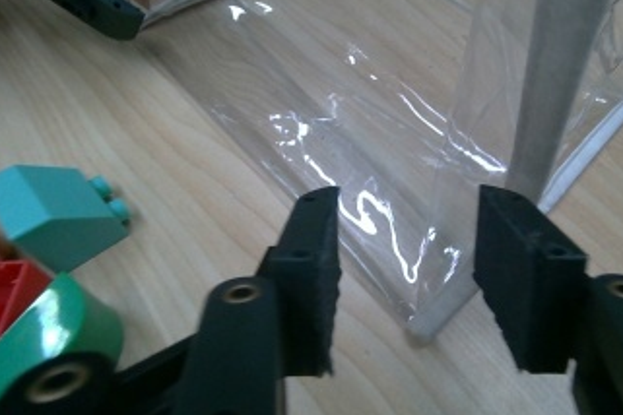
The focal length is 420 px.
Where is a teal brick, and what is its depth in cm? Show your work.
Position in the image: (63, 218)
Opposite edges: (31, 165), (88, 258)
Apparent size = √((88 - 31)² + (258 - 165)²) = 109 px
True size ≈ 4.1 cm
Depth = focal length · true size / apparent size = 420 · 4.1 / 109 = 15.8 cm
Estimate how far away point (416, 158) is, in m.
0.215
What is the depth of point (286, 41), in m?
0.257
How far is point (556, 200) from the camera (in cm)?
20.7
